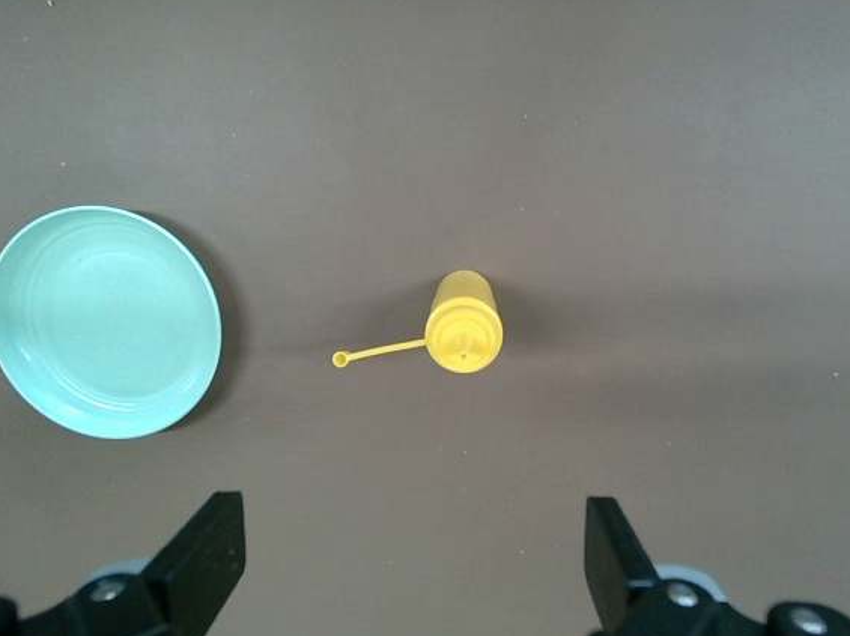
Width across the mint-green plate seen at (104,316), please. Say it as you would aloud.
eight inches
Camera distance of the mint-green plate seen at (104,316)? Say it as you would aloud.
twenty inches
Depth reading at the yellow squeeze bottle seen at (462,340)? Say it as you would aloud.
fourteen inches
